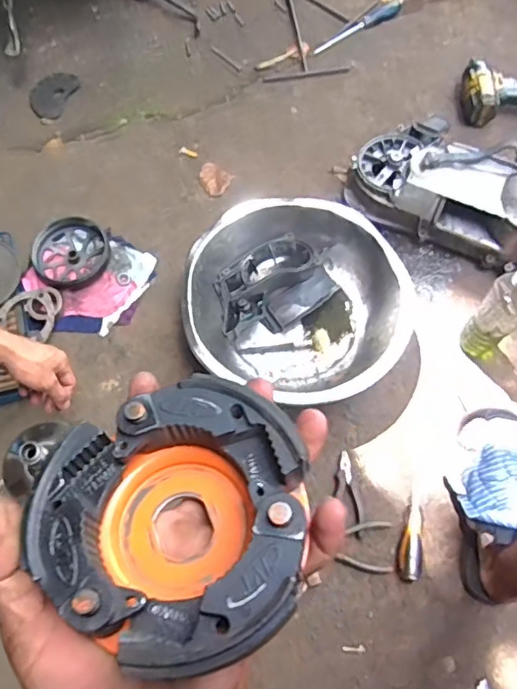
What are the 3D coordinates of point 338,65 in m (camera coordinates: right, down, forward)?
(0.175, -0.614, 1.261)

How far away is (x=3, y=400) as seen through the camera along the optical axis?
2.919 ft

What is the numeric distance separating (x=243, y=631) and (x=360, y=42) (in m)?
1.376

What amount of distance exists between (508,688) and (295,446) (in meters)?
0.750

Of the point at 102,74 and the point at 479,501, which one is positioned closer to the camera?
the point at 479,501

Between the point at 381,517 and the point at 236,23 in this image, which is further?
the point at 236,23

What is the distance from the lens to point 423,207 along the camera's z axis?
101.0cm

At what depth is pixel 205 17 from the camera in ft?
4.393

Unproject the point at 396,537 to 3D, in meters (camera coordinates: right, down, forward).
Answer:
(0.206, 0.292, 0.824)

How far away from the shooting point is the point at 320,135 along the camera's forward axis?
3.873 feet

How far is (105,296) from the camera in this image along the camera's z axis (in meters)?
0.977

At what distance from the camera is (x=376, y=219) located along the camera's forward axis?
1.058 metres

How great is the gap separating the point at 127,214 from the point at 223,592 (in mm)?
966

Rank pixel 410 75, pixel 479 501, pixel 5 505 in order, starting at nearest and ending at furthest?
pixel 5 505 < pixel 479 501 < pixel 410 75

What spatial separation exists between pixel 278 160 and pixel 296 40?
353 mm

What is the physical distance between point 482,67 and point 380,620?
1090 mm

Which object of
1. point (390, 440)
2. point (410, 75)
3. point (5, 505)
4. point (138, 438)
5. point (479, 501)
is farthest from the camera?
point (410, 75)

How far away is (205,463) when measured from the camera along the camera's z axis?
0.255 meters

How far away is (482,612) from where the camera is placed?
0.787 metres

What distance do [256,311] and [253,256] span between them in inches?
4.54

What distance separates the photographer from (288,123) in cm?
119.4

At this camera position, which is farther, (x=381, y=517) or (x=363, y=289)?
(x=363, y=289)

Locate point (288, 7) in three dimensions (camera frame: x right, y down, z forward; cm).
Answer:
(7.0, -80.0, 136.0)
